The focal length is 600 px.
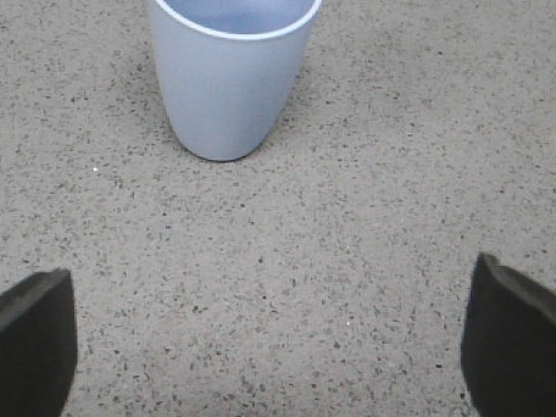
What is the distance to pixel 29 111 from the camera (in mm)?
327

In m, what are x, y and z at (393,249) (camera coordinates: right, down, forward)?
(0.061, 0.021, 0.318)

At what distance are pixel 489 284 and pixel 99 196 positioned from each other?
24.4cm

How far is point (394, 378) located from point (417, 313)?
35 mm

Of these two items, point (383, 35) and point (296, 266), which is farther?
point (383, 35)

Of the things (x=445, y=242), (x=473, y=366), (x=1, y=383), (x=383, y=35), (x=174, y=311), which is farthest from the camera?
(x=383, y=35)

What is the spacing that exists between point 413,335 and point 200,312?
103 mm

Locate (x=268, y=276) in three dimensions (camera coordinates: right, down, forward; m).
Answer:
(-0.005, 0.033, 0.298)

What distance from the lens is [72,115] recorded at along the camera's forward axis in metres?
0.33

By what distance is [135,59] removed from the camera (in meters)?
0.36

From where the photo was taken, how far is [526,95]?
0.39 metres

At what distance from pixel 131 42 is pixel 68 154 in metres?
0.09

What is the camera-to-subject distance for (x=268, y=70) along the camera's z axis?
25.5 cm

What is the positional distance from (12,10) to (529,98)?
335 millimetres

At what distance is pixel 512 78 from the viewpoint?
400 millimetres

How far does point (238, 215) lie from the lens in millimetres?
314

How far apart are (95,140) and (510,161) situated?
24.2 centimetres

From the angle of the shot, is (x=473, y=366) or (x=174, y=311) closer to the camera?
(x=473, y=366)

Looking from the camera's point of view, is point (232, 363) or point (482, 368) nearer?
point (482, 368)

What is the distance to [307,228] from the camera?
31.6cm

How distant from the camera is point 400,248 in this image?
1.046ft

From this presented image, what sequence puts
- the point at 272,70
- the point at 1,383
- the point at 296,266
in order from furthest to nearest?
the point at 296,266
the point at 272,70
the point at 1,383

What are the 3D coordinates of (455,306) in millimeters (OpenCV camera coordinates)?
(89, 49, 306)
